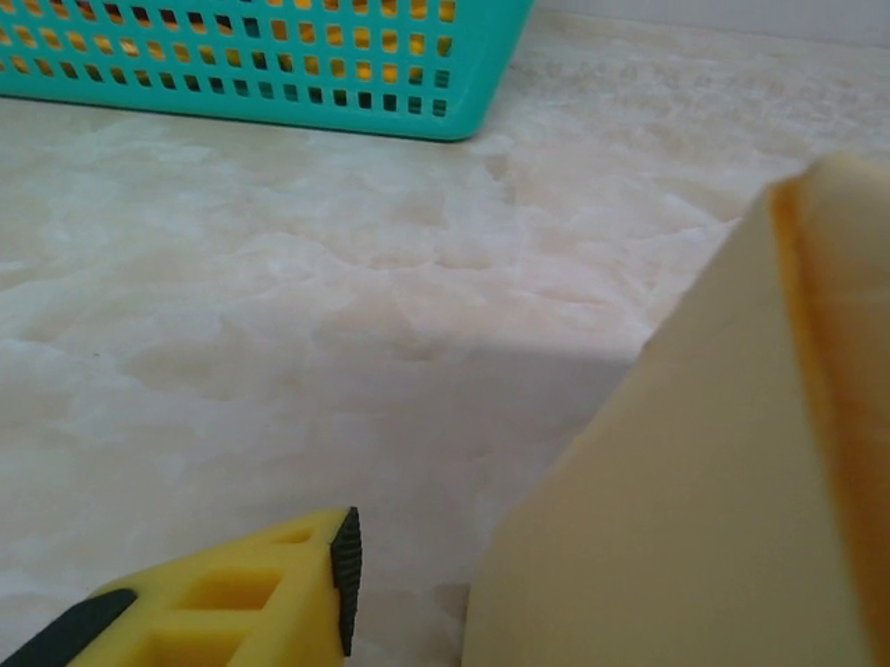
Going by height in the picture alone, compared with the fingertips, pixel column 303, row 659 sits lower.
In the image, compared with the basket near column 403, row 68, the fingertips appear lower.
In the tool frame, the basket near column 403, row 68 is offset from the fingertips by 15mm to the left, 73mm up and 172mm forward.
